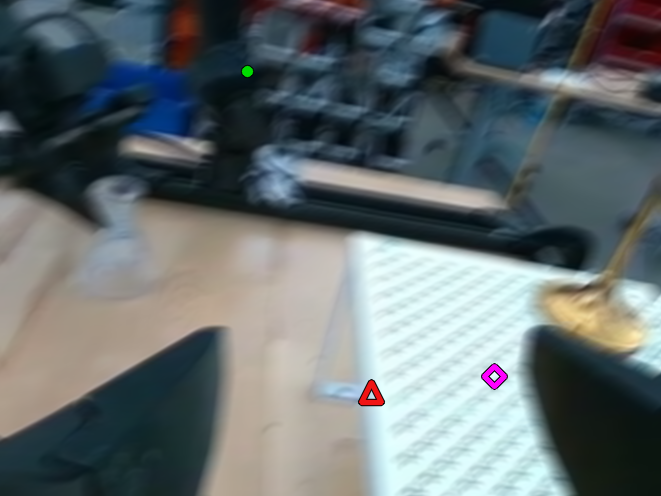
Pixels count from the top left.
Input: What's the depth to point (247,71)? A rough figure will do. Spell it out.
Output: fifty-eight centimetres
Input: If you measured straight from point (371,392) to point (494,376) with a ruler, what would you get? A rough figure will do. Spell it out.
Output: seven centimetres
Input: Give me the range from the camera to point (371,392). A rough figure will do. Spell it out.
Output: twenty-six centimetres
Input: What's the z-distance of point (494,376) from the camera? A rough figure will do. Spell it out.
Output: twenty-nine centimetres
